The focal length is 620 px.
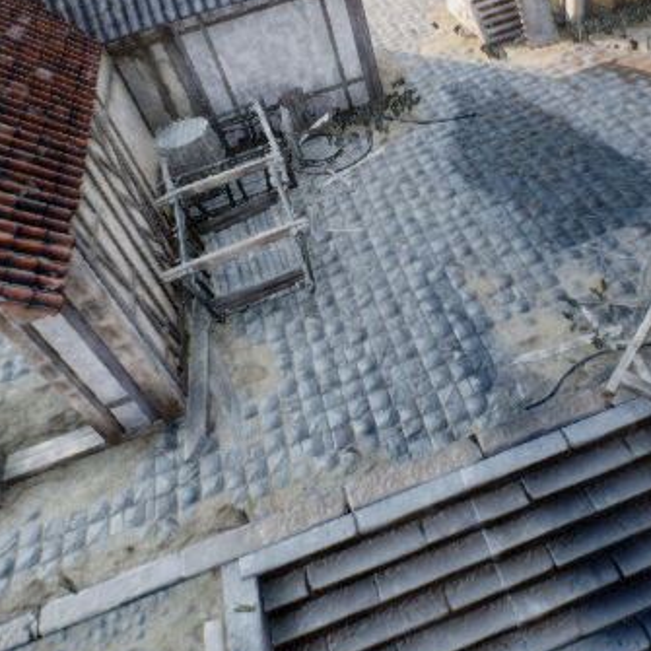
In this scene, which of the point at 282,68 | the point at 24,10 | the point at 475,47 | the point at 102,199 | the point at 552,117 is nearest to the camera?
the point at 102,199

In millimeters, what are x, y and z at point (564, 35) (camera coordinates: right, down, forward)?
(4759, -5758, 11158)

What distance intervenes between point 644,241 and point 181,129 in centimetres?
723

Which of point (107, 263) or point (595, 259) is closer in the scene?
point (107, 263)

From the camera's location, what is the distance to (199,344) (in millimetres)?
8521

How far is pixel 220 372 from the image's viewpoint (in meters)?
8.20

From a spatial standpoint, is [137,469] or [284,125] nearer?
[137,469]

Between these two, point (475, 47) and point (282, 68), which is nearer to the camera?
point (282, 68)

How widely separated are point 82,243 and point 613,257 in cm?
619

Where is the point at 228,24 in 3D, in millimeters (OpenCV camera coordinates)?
(-1593, -4935, 9608)

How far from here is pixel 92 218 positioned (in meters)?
6.82

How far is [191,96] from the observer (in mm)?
10381

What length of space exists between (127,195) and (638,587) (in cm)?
732

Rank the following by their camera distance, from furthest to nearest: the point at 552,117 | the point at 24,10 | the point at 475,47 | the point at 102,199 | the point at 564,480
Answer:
the point at 475,47 > the point at 552,117 > the point at 24,10 > the point at 102,199 > the point at 564,480

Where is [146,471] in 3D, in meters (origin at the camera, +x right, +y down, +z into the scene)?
(-1.96, 1.53, 7.68)

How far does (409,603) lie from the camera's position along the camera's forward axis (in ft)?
21.5

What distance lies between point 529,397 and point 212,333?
4.18 meters

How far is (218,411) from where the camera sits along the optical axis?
791cm

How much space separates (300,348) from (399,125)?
487cm

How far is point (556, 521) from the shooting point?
21.0ft

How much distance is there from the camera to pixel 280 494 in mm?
7029

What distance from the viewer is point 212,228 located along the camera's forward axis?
32.1ft

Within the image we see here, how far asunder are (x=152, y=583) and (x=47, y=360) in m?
2.41
